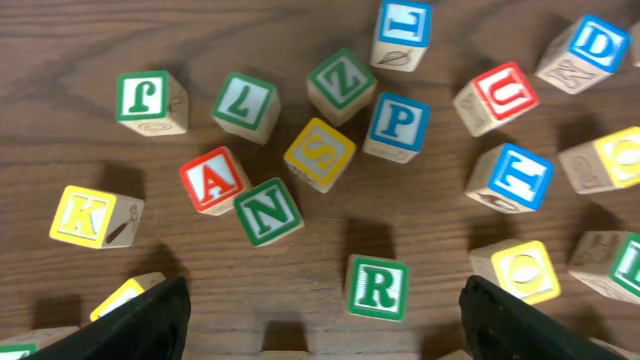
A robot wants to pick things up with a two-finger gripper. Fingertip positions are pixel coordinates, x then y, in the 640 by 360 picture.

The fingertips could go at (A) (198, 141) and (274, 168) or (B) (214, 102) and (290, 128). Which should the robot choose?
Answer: B

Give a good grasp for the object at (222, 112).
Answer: [[207, 106], [297, 126]]

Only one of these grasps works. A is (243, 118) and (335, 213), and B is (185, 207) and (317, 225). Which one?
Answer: B

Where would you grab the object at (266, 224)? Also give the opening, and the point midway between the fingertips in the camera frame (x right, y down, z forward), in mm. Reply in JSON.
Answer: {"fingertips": [[203, 240], [270, 158]], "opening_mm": 65, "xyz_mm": [-53, 11, 202]}

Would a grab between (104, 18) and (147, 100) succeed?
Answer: No

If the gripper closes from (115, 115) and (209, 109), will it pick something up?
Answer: Yes

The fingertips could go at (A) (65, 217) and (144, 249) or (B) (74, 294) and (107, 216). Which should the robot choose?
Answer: A

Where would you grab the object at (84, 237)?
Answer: [[90, 255], [118, 179]]

